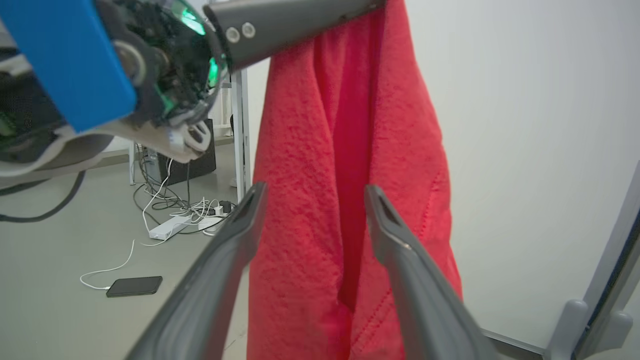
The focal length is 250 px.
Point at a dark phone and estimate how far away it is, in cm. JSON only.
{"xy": [134, 286], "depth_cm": 85.0}
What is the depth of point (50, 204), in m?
1.410
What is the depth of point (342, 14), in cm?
9.5
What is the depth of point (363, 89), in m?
0.113
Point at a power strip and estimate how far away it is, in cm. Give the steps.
Location: (174, 228)
Edges: (151, 238), (190, 216)
Apparent size = sqrt((190 - 151)^2 + (238 - 216)^2) = 45 px
Real size: about 21.4 cm
Depth = focal length * real size / apparent size = 250 * 21.4 / 45 = 118.9 cm
